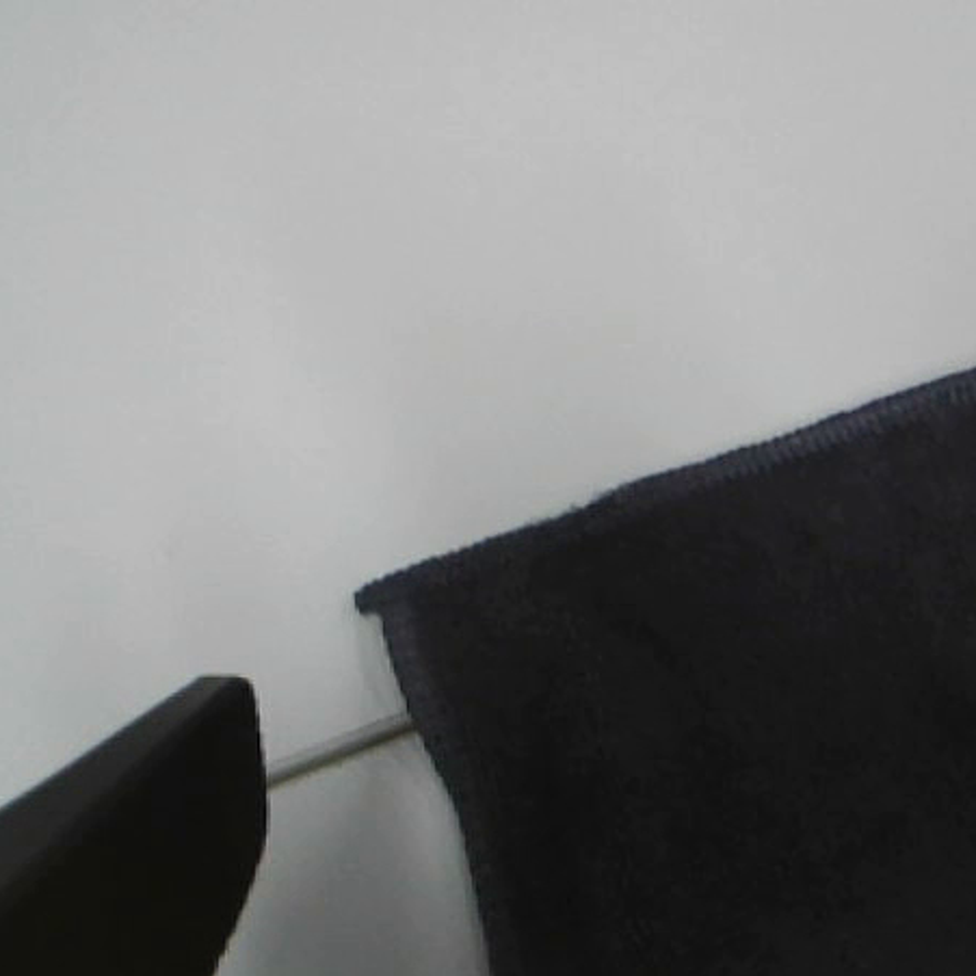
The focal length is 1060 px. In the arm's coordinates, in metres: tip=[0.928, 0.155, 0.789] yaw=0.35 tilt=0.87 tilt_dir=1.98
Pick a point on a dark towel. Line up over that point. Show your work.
Dark towel: pixel (710, 695)
Going straight down, the gripper lands at: (647, 853)
Offset right in the image ≈ 0.011 m
Offset up in the image ≈ 0.028 m
Image right, in the arm's axes = (cos(yaw), sin(yaw)) = (cos(0.35), sin(0.35)) = (0.939, 0.343)
Image up, in the arm's axes = (-sin(yaw), cos(yaw)) = (-0.343, 0.939)
Move = offset right × image right + offset up × image up = 0.011 × (0.939, 0.343) + 0.028 × (-0.343, 0.939) = (0.001, 0.030) m
Target = tip + move = (0.928, 0.155) + (0.001, 0.030) = (0.929, 0.185) m
Length of the move = √(0.001² + 0.030²) = 0.030 m
Lined up already (within 0.02 m)? 0.030 ≥ 0.02, so no
